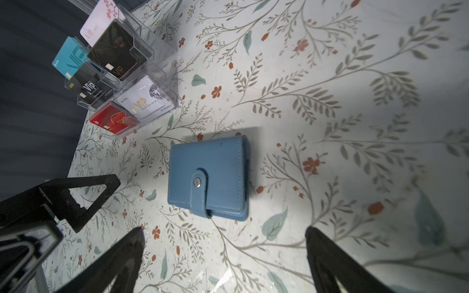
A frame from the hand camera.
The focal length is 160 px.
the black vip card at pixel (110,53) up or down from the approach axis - up
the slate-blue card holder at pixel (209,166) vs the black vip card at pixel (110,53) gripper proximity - the slate-blue card holder
